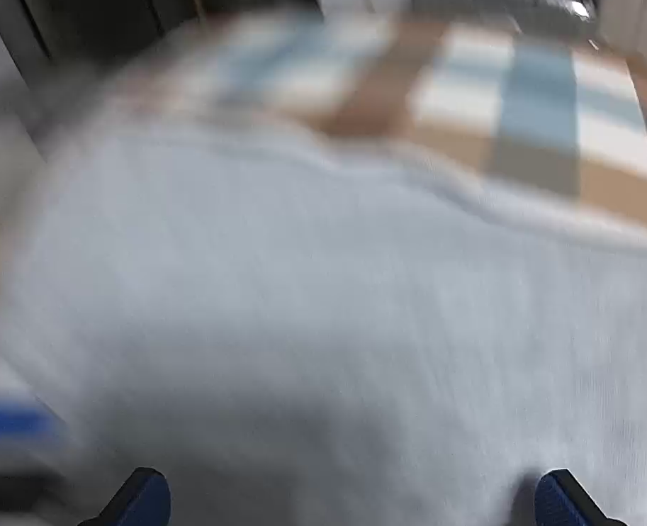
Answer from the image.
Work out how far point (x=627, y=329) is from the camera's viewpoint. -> 15.2 centimetres
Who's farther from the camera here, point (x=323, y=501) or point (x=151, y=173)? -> point (x=151, y=173)
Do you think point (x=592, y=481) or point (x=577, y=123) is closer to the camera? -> point (x=592, y=481)
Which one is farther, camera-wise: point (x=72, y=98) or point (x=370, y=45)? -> point (x=72, y=98)
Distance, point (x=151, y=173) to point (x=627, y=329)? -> 27.4 centimetres
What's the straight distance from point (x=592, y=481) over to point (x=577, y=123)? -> 24.6 centimetres
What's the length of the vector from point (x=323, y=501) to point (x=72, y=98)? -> 199.3 centimetres
